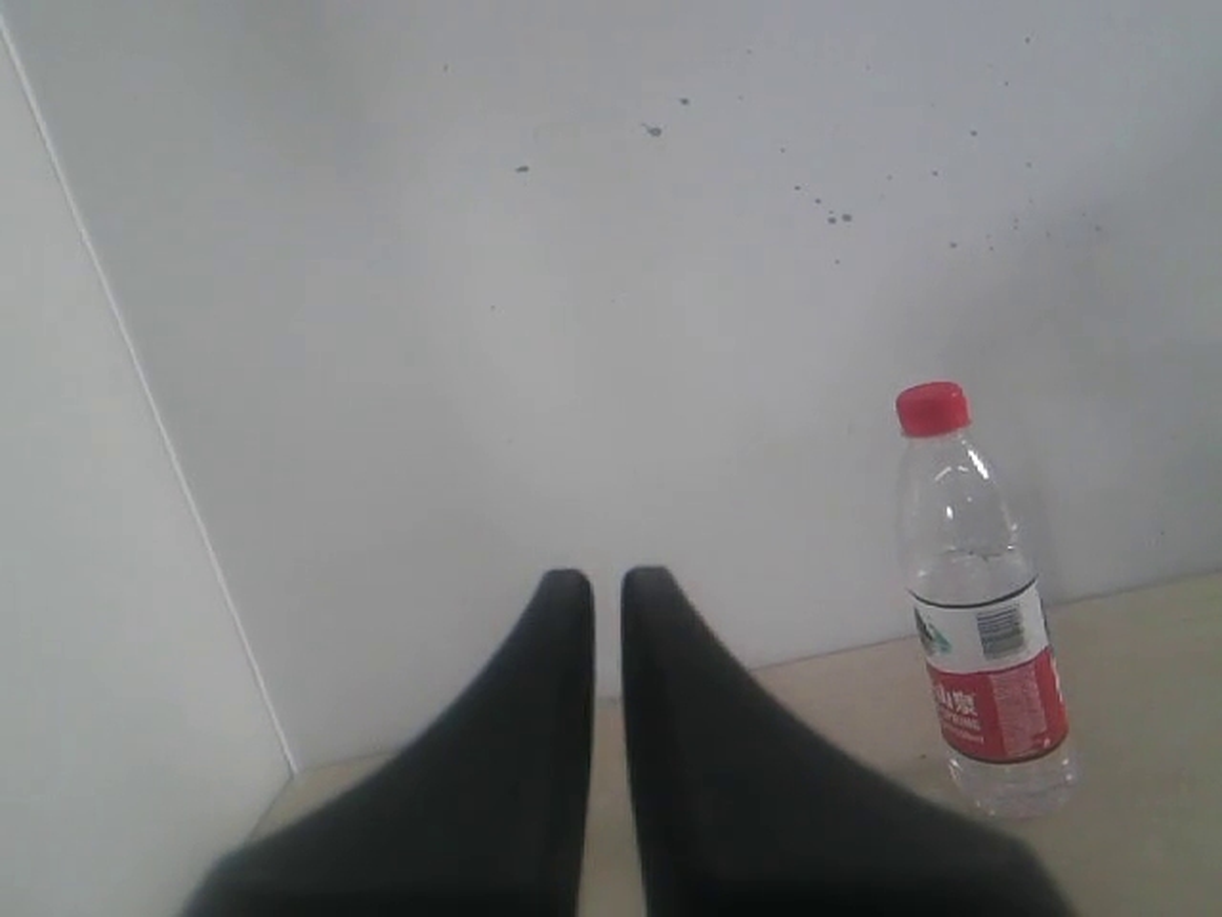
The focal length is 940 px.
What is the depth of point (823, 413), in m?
0.686
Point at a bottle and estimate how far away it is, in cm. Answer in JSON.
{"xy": [969, 574], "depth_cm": 47.5}
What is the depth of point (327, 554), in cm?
73.9
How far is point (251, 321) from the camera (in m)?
0.698
